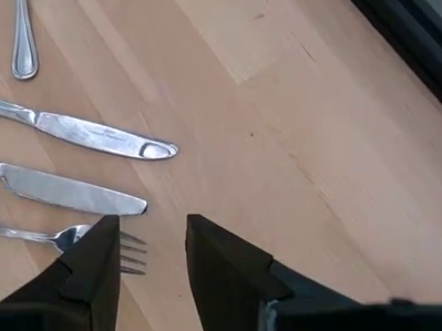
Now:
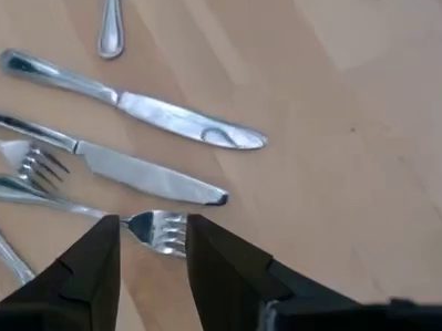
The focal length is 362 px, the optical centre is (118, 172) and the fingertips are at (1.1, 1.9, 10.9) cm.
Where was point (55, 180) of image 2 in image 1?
out of view
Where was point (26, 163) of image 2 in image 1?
out of view
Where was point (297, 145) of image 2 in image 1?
[205, 152]
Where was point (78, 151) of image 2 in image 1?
out of view
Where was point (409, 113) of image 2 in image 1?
[296, 118]
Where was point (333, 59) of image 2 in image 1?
[230, 73]
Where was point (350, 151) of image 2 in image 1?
[251, 154]
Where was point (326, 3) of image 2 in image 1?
[219, 23]
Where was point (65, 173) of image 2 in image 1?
out of view
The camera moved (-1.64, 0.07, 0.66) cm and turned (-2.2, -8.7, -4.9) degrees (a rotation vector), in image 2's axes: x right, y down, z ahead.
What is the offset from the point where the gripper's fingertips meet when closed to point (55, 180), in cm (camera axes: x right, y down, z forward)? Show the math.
Same point in image 1: out of view, so can't triangulate
Depth by eye: about 27.4 cm
Right of the camera = (x - centre x) * depth / focal length = (55 - 118) * 27.4 / 362 = -4.8 cm
Down from the camera = (y - centre y) * depth / focal length = (180 - 172) * 27.4 / 362 = 0.6 cm
Offset = (right, down, depth) - fingertips = (-4.8, 0.6, 27.4) - (1.1, 1.9, 10.9) = (-5.9, -1.3, 16.5) cm
Between the fingers? no
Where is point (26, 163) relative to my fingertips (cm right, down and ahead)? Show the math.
Same point in image 1: out of view, so can't triangulate
Depth by eye: about 28.1 cm
Right of the camera = (x - centre x) * depth / focal length = (26 - 118) * 28.1 / 362 = -7.1 cm
Down from the camera = (y - centre y) * depth / focal length = (163 - 172) * 28.1 / 362 = -0.7 cm
Offset = (right, down, depth) - fingertips = (-7.1, -0.7, 28.1) - (1.1, 1.9, 10.9) = (-8.2, -2.6, 17.2) cm
Between the fingers? no
